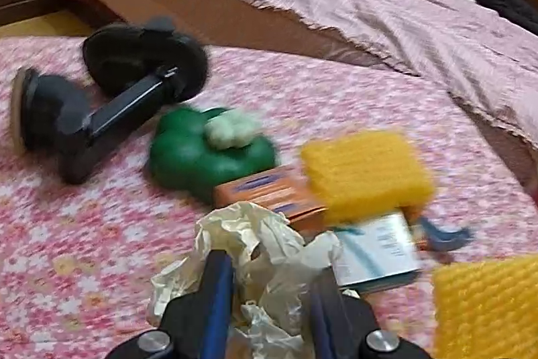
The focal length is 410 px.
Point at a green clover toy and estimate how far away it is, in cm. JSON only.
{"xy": [205, 156], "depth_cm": 28.0}
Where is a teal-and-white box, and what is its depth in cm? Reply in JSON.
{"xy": [379, 249], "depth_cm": 22.4}
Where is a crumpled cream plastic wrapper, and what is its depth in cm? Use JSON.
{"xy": [273, 317], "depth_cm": 10.3}
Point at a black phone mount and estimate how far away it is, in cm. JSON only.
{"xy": [121, 115], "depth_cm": 26.9}
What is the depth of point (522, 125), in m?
0.730
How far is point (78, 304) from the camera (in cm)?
19.8
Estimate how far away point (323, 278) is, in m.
0.102
